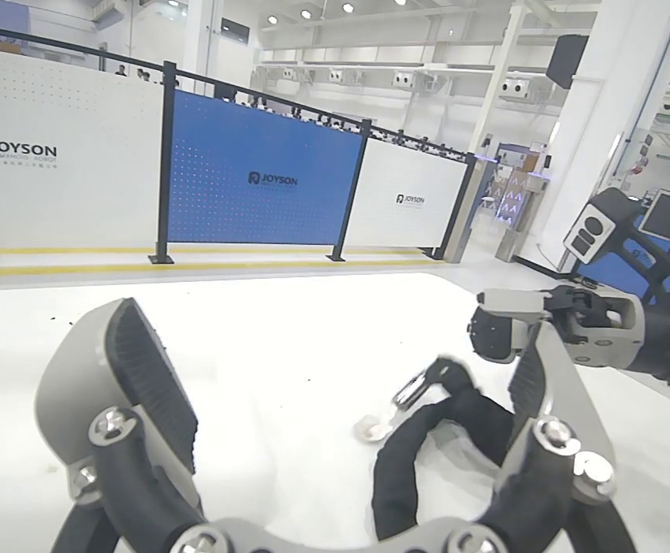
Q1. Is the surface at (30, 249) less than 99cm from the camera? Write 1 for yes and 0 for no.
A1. 0

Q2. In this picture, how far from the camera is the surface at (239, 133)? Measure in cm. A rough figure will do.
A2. 251cm

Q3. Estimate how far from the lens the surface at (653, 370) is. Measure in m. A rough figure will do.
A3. 0.28m

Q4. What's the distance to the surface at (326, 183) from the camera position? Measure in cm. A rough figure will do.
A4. 303cm

